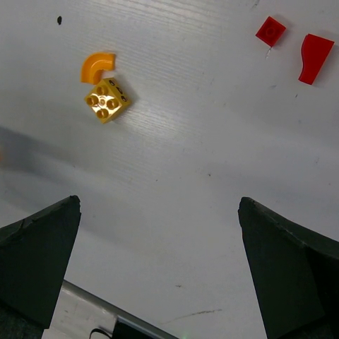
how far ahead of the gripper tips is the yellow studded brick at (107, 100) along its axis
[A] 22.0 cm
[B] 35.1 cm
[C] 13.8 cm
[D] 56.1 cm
[C] 13.8 cm
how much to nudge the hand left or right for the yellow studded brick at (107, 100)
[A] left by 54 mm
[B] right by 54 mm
[A] left by 54 mm
